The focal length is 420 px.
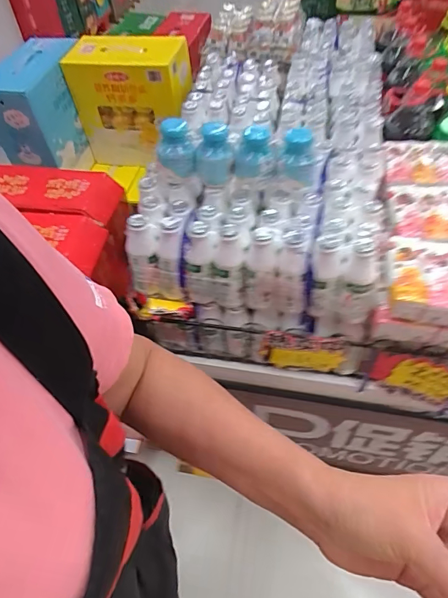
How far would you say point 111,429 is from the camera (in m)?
0.310

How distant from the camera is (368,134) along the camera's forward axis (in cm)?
84.8

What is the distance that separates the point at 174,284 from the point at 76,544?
1.672 feet

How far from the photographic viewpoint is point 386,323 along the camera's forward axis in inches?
25.34

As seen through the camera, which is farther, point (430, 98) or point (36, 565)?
point (430, 98)

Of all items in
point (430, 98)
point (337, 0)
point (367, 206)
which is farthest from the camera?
point (337, 0)

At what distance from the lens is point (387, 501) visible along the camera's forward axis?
0.260m

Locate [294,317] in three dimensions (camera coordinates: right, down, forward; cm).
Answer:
(12.5, 3.2, 74.3)

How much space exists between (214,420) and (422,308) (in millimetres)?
401

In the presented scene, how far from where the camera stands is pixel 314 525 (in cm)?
27.7

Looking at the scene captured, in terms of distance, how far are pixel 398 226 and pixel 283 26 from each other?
0.634 metres

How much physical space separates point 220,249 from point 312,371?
289 mm

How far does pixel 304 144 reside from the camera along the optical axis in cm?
63.3

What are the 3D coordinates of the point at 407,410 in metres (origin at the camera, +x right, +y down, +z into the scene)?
(0.345, 0.211, 0.791)

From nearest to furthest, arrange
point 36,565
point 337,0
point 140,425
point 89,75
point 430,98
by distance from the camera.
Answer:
point 36,565, point 140,425, point 430,98, point 89,75, point 337,0

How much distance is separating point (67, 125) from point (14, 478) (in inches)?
40.44

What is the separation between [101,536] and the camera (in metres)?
0.237

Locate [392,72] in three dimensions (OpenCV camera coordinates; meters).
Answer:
(0.400, -0.534, 1.012)

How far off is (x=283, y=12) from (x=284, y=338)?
2.676 feet

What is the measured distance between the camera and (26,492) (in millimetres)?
208

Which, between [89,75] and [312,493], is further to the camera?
[89,75]

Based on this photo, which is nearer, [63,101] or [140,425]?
[140,425]

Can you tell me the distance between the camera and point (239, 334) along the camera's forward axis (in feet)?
2.504
